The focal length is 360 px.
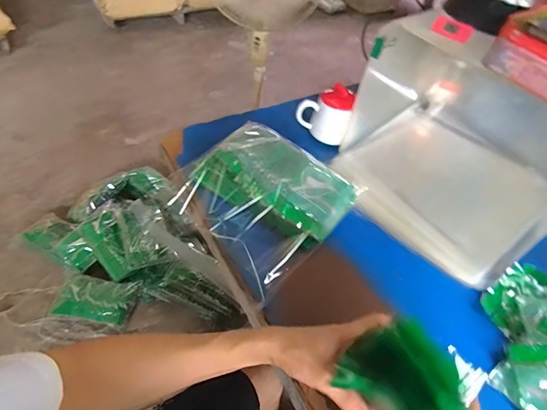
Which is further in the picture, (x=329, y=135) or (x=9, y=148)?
(x=9, y=148)

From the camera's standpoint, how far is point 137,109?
1943 millimetres

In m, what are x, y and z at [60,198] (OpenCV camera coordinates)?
(-0.925, -0.029, 1.540)

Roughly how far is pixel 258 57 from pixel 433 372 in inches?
49.89

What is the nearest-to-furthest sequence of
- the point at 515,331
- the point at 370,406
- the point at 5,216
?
the point at 370,406, the point at 515,331, the point at 5,216

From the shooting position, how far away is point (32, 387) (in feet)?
1.083

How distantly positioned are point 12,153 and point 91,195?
56.6 centimetres

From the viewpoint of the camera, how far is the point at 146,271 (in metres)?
1.297

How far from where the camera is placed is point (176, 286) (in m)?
1.227

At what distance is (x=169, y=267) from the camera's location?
125.2cm

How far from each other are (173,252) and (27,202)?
752 mm

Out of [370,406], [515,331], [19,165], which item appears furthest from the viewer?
[19,165]

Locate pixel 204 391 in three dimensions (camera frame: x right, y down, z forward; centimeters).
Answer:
(-12.8, 34.3, 66.1)

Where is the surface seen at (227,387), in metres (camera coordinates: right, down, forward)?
(-0.086, 0.342, 0.672)

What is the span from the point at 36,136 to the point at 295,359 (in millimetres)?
1888

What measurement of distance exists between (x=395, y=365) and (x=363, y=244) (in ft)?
1.121

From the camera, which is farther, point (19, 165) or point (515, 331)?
point (19, 165)

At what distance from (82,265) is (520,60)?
4.464ft

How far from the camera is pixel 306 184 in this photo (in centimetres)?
61.7

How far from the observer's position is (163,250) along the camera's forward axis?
1254 mm

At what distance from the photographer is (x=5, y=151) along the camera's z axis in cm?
167.7

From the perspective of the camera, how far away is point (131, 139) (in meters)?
1.855

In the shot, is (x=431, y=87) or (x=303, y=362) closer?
(x=303, y=362)
